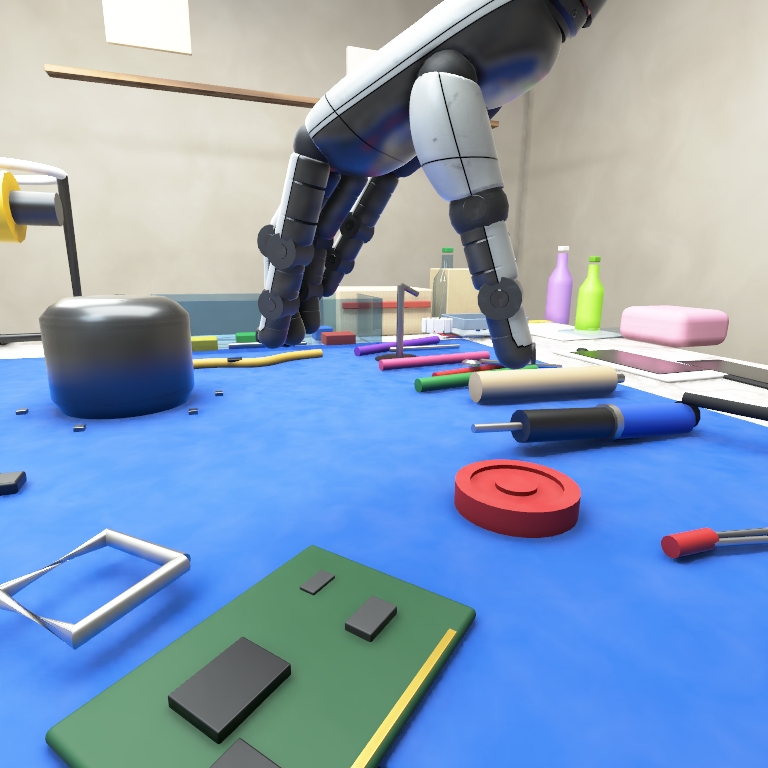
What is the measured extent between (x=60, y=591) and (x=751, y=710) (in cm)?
39.3

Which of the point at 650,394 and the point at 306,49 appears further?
the point at 306,49

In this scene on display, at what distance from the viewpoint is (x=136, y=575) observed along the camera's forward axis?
33.4 centimetres

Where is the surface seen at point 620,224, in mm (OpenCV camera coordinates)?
(1245, -840, 2604)

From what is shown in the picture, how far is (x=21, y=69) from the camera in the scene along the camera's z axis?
2320 millimetres

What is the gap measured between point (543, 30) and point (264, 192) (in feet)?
9.246

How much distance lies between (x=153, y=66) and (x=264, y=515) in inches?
113.89

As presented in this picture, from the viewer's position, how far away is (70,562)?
34.8 cm

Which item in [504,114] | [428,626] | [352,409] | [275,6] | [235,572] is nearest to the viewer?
[428,626]

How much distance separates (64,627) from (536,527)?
1.021 feet

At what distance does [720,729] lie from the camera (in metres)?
0.228

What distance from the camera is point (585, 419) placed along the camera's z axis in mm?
567

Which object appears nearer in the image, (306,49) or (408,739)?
(408,739)

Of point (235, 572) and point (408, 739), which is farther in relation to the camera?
point (235, 572)

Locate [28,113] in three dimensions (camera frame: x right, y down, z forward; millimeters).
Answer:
(-1700, -1293, 2365)

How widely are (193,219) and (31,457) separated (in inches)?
97.68

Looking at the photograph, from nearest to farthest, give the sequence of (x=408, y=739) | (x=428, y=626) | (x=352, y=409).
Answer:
(x=408, y=739)
(x=428, y=626)
(x=352, y=409)

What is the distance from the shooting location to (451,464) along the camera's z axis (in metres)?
0.527

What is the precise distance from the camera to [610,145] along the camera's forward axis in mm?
2629

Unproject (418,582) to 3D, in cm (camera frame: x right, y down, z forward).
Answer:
(2.3, 13.3, 33.1)

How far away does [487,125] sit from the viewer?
0.827 ft

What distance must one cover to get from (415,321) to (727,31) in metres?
1.879

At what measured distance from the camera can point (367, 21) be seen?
2.788m
